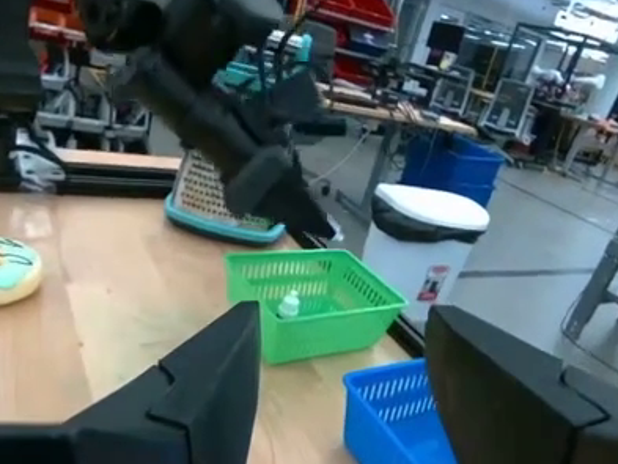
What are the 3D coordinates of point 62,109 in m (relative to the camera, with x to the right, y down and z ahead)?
(-1.019, -0.506, 2.048)

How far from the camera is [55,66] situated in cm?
199.3

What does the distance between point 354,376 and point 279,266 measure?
7.27 inches

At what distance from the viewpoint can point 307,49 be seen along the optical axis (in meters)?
0.585

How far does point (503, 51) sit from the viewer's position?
5.146m

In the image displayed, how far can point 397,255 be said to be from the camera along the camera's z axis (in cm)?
184.6

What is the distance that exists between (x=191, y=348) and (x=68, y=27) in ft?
7.303

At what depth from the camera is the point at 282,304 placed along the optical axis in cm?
50.4

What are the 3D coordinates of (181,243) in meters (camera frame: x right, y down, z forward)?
(-0.152, 0.013, 0.601)

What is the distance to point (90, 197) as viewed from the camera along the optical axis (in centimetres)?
65.2

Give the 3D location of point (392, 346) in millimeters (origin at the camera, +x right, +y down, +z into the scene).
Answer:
(84, 116, 516)

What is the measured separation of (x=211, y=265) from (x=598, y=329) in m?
2.752

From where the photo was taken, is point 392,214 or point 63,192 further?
point 392,214

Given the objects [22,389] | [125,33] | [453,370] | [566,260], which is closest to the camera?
[453,370]

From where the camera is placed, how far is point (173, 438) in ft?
0.180

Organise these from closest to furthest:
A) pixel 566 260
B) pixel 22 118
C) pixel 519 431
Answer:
pixel 519 431 → pixel 22 118 → pixel 566 260

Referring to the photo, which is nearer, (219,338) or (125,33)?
(219,338)

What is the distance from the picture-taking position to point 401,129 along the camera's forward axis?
10.309 ft

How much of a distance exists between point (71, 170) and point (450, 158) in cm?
276.0

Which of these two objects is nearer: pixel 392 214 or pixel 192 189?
pixel 192 189

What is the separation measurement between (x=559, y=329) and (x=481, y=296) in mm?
395

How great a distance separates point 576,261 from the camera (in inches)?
140.68
